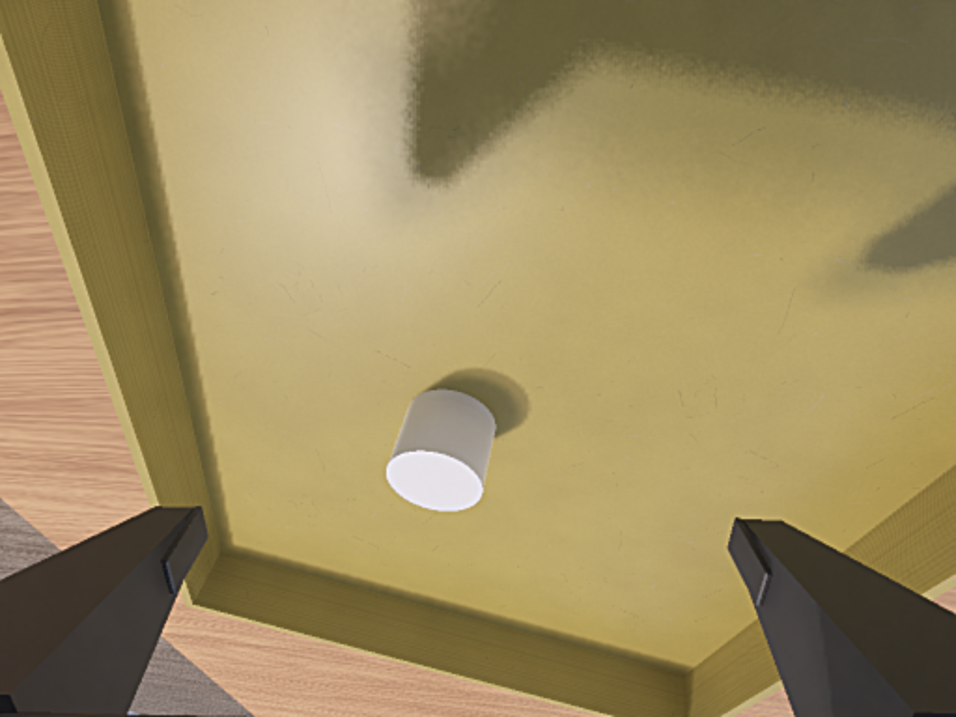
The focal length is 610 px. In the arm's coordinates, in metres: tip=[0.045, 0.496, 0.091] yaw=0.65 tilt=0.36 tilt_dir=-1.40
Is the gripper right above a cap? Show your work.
Cap: at (443, 450)
Spot straight below the gripper: (516, 309)
Offset right in the image ≈ -0.015 m
Offset up in the image ≈ -0.034 m
Image right, in the arm's axes = (cos(yaw), sin(yaw)) = (cos(0.65), sin(0.65)) = (0.796, 0.605)
Image up, in the arm's axes = (-sin(yaw), cos(yaw)) = (-0.605, 0.796)
Move = offset right × image right + offset up × image up = -0.015 × (0.796, 0.605) + (-0.034) × (-0.605, 0.796) = (0.009, -0.036) m
Goal = tip + move = (0.045, 0.496) + (0.009, -0.036) = (0.054, 0.460) m
Length of the move = √(0.009² + (-0.036)²) = 0.037 m
Lined up (within 0.02 m)? 0.037 ≥ 0.02, so no
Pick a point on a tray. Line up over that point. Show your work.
Tray: at (536, 266)
Spot straight below the gripper: (516, 309)
Offset right in the image ≈ 0.004 m
Offset up in the image ≈ 0.015 m
Image right, in the arm's axes = (cos(yaw), sin(yaw)) = (cos(0.65), sin(0.65)) = (0.796, 0.605)
Image up, in the arm's axes = (-sin(yaw), cos(yaw)) = (-0.605, 0.796)
Move = offset right × image right + offset up × image up = 0.004 × (0.796, 0.605) + 0.015 × (-0.605, 0.796) = (-0.006, 0.014) m
Goal = tip + move = (0.045, 0.496) + (-0.006, 0.014) = (0.039, 0.510) m
Length of the move = √((-0.006)² + 0.014²) = 0.015 m
Lined up before the move (within 0.02 m)? 0.015 < 0.02, so yes
